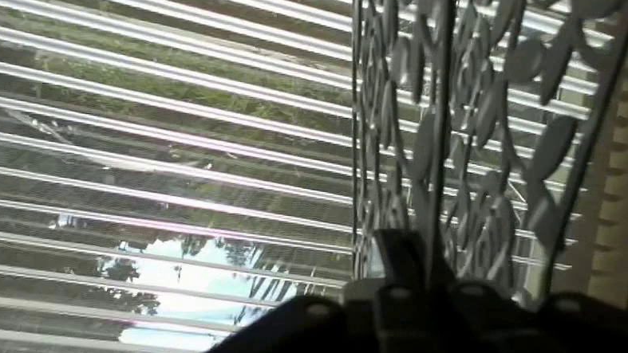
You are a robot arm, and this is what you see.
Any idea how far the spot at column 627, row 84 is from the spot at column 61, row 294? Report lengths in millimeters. 475 mm
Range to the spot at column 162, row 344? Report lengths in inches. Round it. 17 in
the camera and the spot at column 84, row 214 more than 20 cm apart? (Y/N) Y
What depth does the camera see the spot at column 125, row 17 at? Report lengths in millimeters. 404 mm
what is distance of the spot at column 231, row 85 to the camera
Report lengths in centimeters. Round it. 42 cm
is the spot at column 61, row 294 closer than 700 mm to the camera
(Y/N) Y
